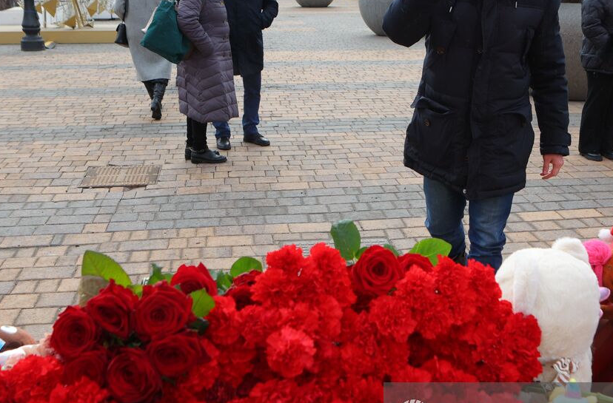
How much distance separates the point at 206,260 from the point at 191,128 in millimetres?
2584

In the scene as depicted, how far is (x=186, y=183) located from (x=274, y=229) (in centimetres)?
151

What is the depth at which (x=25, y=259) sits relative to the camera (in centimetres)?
497

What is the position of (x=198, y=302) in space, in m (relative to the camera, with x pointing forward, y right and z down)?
(1.80, -0.25, 0.24)

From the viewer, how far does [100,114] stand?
31.5 ft

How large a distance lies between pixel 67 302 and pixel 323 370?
291cm

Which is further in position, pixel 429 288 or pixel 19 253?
pixel 19 253

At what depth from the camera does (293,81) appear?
11850mm

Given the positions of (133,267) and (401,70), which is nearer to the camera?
(133,267)

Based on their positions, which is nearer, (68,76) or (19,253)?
(19,253)

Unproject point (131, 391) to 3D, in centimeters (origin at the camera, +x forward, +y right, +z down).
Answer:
(161, -36, 39)

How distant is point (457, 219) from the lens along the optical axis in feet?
11.3

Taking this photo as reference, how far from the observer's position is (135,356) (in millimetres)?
1631

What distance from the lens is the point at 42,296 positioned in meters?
4.40

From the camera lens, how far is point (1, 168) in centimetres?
719

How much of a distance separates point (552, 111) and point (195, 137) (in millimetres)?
4384

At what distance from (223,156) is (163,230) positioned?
2.07 m

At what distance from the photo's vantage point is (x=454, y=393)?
1718 millimetres

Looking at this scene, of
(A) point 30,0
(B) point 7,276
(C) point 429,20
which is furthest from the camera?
(A) point 30,0

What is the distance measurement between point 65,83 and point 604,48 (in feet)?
27.5

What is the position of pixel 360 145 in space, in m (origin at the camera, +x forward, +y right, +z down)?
(7.75, 0.55, -0.58)

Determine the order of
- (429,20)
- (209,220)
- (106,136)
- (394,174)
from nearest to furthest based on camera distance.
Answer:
(429,20)
(209,220)
(394,174)
(106,136)

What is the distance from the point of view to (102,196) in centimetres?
626
